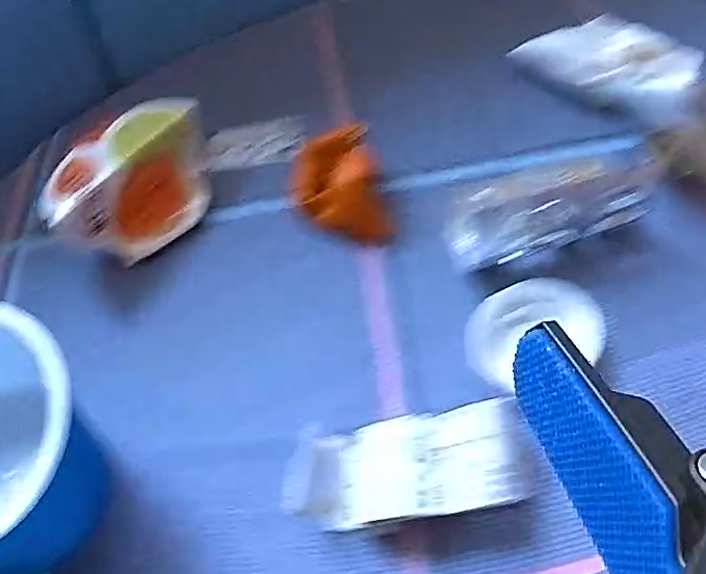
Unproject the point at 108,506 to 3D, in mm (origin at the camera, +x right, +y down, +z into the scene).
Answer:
(-75, 74, 189)

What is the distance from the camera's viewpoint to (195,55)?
33.5cm

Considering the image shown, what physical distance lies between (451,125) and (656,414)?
0.694ft

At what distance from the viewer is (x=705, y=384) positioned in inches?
7.60

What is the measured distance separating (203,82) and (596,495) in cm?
29.3

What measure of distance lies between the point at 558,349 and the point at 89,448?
5.59 inches

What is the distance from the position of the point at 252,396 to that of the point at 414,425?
0.195 ft

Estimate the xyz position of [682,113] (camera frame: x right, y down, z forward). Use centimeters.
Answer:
(12.5, -5.7, 21.0)

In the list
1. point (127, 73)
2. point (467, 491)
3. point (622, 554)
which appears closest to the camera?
point (622, 554)

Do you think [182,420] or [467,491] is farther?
[182,420]

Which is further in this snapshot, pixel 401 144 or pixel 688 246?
pixel 401 144

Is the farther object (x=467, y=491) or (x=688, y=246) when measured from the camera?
(x=688, y=246)

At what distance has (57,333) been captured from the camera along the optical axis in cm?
23.2

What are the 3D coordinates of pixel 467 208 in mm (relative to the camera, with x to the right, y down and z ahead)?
(43, -28, 237)

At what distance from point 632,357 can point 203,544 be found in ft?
0.488

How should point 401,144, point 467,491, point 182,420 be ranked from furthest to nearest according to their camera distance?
1. point 401,144
2. point 182,420
3. point 467,491

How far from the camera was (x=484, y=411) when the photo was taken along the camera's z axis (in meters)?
0.177

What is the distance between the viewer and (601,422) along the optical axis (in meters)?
0.089

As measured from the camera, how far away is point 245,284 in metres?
0.240

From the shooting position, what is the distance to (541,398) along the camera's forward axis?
0.361ft

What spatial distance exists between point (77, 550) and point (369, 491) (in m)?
0.092

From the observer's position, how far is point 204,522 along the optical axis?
0.186 meters

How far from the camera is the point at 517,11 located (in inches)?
12.93
